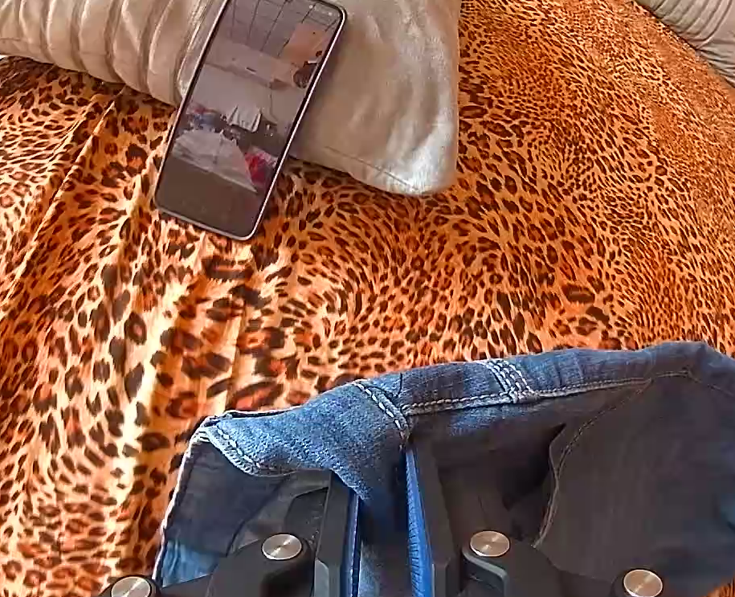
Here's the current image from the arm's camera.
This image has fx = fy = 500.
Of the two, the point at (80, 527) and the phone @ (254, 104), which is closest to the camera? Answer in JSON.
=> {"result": "point at (80, 527)"}
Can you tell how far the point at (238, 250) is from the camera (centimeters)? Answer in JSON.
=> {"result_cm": 36.2}
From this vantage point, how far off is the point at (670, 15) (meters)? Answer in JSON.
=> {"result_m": 0.871}
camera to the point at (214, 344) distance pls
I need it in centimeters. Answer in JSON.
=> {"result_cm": 32.8}
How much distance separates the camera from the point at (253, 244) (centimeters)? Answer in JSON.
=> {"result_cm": 36.7}
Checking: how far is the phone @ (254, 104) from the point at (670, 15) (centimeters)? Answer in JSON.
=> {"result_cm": 110.0}
